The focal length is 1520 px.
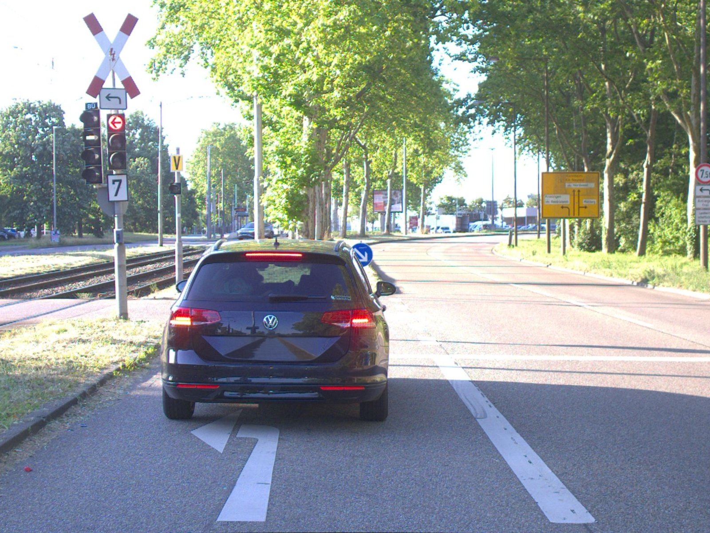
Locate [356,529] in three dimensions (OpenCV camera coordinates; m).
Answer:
(0.01, 1.38, 8.07)

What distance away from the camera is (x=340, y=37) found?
40.5 m

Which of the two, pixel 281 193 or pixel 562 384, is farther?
pixel 281 193

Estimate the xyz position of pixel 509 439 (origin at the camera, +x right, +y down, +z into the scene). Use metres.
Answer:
(1.16, 1.28, 11.43)

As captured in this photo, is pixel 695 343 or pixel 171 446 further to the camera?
pixel 695 343

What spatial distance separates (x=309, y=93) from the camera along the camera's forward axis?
155 feet

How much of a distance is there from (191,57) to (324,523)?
64.6m

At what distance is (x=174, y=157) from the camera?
3447cm

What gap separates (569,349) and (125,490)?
11546mm

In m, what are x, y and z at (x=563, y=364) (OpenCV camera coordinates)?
(2.42, 1.13, 17.67)

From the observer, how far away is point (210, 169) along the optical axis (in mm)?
34511

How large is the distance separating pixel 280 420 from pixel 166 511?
3.49 metres

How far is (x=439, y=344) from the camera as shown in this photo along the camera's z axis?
66.6ft

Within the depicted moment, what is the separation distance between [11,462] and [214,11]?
5025 cm

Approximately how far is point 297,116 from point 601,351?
39017 millimetres

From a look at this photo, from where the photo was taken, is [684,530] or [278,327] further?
[278,327]

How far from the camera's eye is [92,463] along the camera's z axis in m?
10.0

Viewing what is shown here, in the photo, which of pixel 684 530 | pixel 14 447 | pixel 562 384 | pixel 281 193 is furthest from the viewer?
pixel 281 193

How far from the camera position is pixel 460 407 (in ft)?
43.9

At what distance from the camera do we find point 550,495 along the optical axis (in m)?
9.03

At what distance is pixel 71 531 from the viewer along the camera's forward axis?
785cm

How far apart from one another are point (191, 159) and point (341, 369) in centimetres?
2365

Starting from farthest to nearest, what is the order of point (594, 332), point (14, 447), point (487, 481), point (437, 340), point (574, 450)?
point (594, 332)
point (437, 340)
point (574, 450)
point (14, 447)
point (487, 481)
